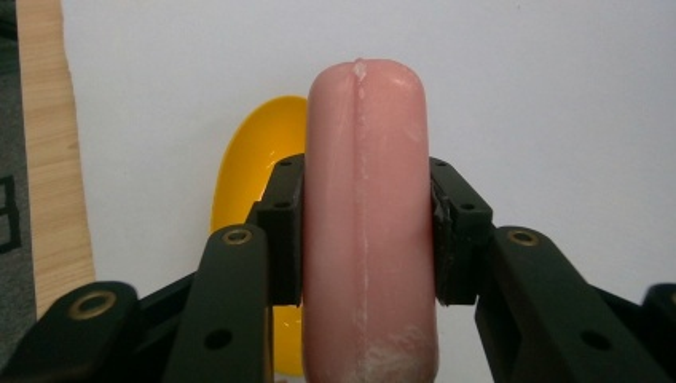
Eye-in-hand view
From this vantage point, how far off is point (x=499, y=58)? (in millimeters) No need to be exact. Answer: about 272 millimetres
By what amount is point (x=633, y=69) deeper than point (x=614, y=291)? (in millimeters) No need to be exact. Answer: about 69 millimetres
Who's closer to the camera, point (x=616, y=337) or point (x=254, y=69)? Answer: point (x=616, y=337)
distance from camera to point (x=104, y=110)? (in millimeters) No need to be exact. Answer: about 230 millimetres
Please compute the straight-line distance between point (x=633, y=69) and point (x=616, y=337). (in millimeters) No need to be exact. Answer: about 325 millimetres
